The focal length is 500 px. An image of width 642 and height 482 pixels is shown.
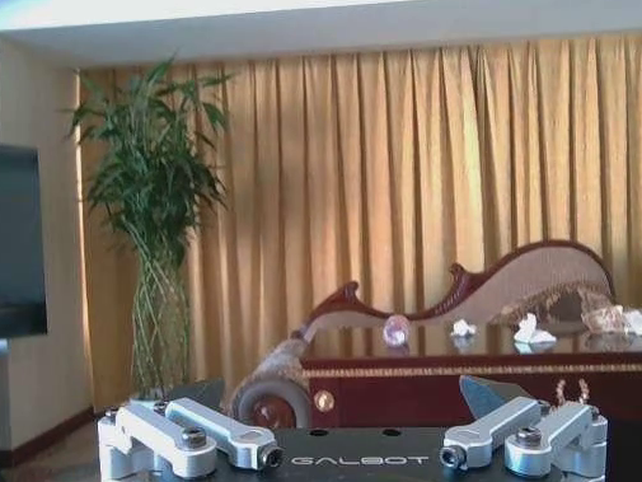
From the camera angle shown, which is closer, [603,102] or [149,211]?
[149,211]

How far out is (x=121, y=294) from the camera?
3346mm

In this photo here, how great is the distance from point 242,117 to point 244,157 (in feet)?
0.85

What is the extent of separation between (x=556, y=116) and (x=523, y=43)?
0.51 m

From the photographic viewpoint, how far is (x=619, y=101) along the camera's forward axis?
319.8 cm

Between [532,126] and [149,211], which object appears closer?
[149,211]

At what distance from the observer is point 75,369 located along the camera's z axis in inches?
125.49

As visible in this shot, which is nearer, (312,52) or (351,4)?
(351,4)

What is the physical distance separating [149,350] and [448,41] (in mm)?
2521

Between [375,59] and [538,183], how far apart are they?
4.324ft

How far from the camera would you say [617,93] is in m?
3.20

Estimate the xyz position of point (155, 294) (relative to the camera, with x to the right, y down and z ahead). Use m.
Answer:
(-0.870, 0.281, 2.615)

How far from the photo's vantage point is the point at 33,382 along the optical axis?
9.095 ft

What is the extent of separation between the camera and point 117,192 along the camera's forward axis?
2.59m

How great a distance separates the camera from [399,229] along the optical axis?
3253mm

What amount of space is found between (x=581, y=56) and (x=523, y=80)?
0.39 m

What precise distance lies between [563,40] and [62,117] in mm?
3237

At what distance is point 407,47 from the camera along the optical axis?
3.26 meters

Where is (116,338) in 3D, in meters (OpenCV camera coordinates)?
(-1.383, 0.661, 3.330)

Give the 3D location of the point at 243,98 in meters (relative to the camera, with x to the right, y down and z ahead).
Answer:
(-0.512, -0.936, 3.348)

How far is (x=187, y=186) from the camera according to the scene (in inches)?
102.91
